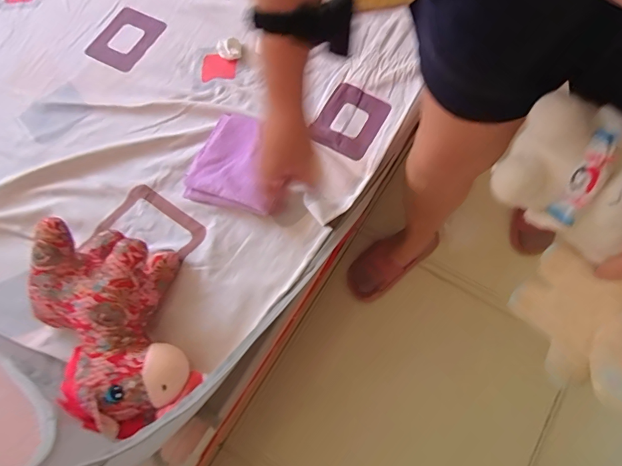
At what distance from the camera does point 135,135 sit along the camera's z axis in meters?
0.820

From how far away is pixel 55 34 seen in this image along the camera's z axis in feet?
3.024

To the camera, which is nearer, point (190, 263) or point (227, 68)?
point (190, 263)

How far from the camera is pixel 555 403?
34.13 inches

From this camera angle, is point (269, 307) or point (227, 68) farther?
point (227, 68)

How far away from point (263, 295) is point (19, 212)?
0.468 meters

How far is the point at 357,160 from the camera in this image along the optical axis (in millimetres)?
742

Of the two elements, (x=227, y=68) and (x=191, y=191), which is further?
(x=227, y=68)

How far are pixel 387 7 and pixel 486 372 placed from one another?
859mm

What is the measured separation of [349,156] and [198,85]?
34.8 centimetres

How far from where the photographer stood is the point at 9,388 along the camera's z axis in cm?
72.1

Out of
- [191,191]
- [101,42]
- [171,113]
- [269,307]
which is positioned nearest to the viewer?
[269,307]

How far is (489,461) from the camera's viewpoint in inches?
34.21

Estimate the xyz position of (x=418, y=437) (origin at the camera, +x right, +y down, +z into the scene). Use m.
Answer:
(0.259, 0.493, 0.966)

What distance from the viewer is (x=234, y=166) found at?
0.736m

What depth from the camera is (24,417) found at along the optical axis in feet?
2.292

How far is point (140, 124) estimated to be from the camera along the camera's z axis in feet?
2.715

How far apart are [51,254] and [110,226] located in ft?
0.468

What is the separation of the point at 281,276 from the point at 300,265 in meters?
0.036

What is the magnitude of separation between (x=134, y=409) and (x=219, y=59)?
65.5cm

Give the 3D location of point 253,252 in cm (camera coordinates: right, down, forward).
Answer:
(-9.6, 3.4, 71.3)

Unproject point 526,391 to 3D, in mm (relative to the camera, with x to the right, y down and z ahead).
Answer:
(497, 366, 903)

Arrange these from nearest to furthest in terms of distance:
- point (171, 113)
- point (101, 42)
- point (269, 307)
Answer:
point (269, 307) → point (171, 113) → point (101, 42)
